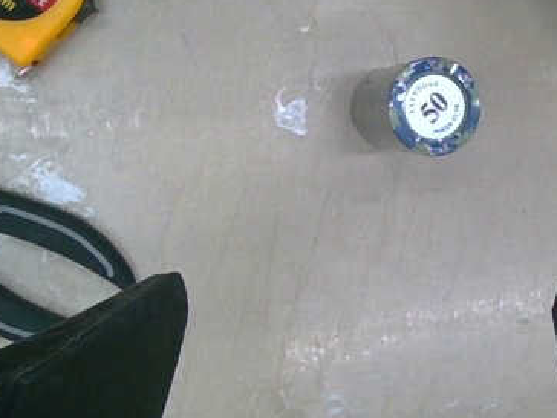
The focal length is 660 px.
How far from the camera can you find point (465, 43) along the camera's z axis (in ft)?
1.056

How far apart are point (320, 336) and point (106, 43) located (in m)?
0.169

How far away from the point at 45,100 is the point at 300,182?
0.117 m

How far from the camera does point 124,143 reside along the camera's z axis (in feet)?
1.025

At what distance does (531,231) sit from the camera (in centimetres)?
33.9

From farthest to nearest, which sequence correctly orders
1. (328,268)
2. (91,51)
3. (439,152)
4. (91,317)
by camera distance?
1. (328,268)
2. (91,51)
3. (439,152)
4. (91,317)

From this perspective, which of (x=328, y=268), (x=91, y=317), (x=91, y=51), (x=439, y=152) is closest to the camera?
(x=91, y=317)

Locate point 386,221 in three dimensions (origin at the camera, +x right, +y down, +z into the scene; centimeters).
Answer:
(5.5, 0.6, 33.0)

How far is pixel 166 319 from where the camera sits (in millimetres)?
142

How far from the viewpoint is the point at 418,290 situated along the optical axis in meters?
0.337

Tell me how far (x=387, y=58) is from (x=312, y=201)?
7.9 cm

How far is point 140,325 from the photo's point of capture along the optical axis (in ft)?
0.419

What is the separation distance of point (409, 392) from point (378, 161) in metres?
0.123

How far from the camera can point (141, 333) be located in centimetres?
12.9

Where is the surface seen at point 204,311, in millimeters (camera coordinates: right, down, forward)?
(-33, 48, 327)

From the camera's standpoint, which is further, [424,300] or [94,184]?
[424,300]

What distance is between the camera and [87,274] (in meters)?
0.317

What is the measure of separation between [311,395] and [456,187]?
0.421ft

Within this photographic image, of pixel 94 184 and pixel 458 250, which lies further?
pixel 458 250

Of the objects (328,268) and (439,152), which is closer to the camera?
(439,152)

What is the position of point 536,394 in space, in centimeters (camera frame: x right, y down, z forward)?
(14.3, 10.4, 35.2)

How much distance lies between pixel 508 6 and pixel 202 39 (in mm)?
154

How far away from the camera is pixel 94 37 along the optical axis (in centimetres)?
30.5
